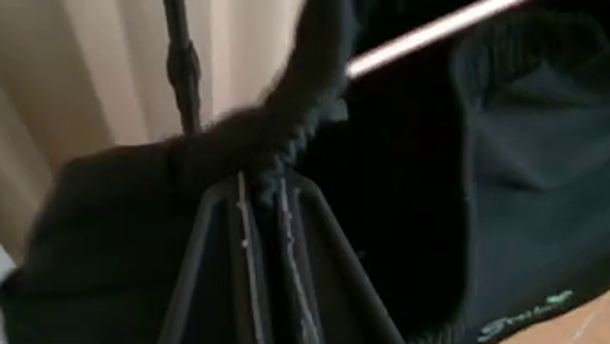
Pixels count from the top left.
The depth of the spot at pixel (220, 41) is 1003 mm.
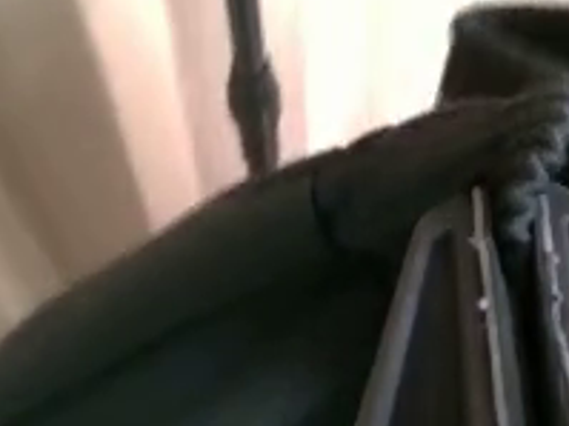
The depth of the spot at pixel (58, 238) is 1027 mm.
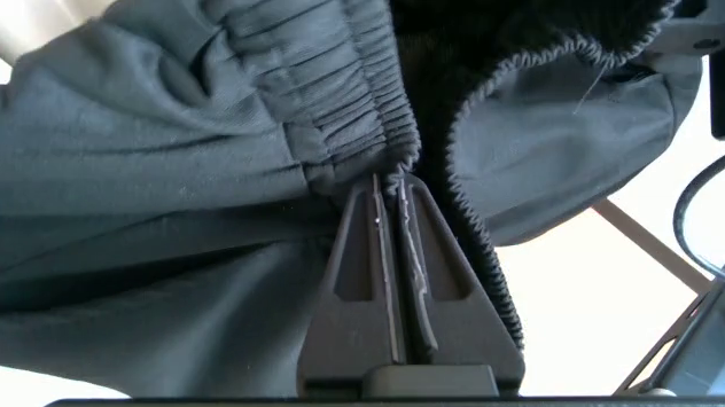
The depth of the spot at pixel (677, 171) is 1133 mm.
